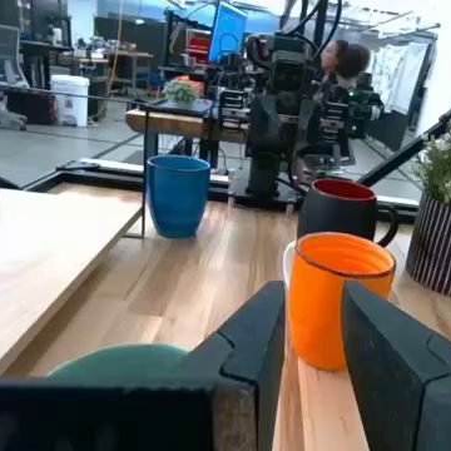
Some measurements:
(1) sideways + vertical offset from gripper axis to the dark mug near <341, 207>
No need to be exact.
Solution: Right 6 cm, then down 9 cm.
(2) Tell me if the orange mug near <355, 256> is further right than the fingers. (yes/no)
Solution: Yes.
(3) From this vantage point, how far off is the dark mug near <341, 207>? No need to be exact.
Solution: About 49 cm.
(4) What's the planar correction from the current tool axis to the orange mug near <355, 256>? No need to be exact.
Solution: Right 6 cm, then down 10 cm.
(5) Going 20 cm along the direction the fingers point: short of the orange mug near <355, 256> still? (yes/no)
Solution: Yes.
